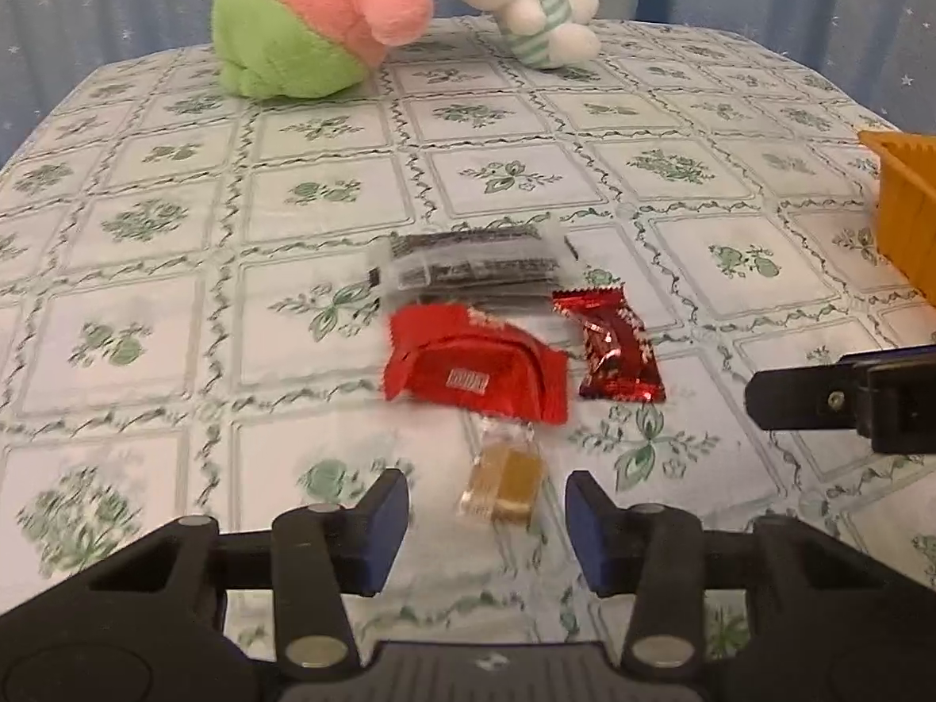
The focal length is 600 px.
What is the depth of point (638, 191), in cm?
31.5
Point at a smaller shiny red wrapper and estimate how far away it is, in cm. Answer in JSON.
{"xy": [623, 371], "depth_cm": 21.2}
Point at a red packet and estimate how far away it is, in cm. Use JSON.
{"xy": [465, 357], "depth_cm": 19.7}
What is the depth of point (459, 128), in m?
0.357
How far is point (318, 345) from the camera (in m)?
0.222
